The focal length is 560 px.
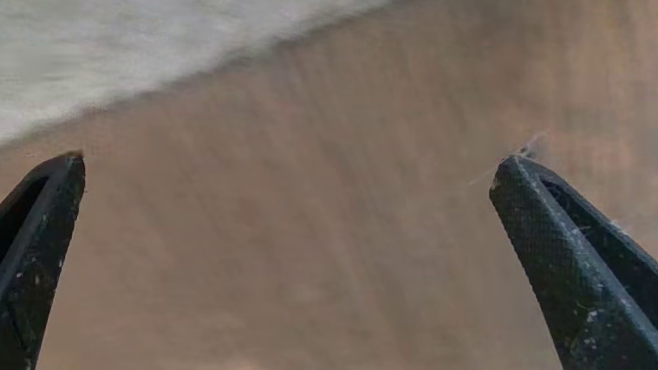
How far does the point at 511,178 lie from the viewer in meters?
0.12

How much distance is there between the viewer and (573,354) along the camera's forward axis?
95mm

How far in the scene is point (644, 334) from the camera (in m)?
0.08

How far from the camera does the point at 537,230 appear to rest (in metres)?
0.11

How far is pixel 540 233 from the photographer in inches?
4.14
